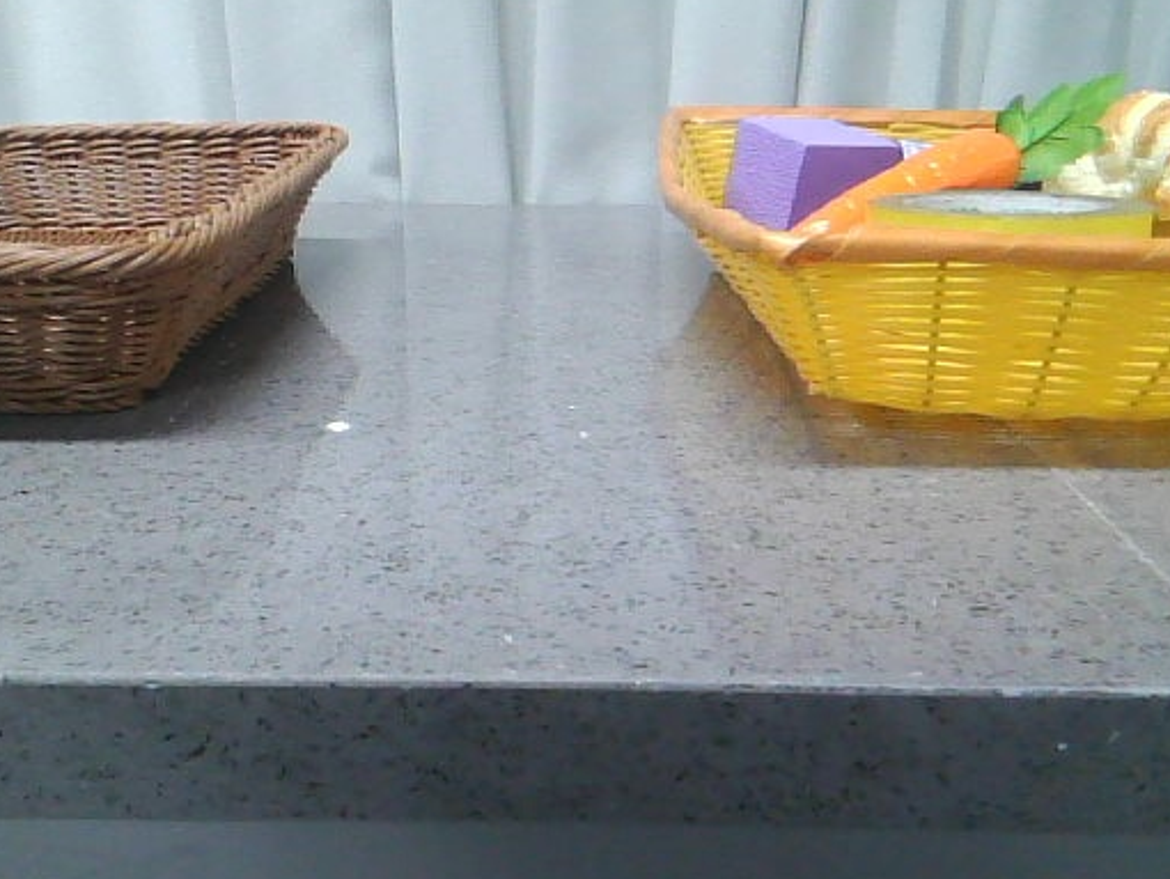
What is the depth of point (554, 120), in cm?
81.0
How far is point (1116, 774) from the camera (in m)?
0.257
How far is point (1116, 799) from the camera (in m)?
0.259
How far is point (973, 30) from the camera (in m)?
0.823
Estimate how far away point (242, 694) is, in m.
0.253
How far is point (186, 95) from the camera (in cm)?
82.8
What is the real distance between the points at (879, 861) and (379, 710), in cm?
13.8
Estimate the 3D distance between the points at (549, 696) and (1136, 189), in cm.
48.6
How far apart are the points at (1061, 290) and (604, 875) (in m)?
0.214
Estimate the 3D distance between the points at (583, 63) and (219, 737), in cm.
66.7
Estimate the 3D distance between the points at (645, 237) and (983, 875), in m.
0.646
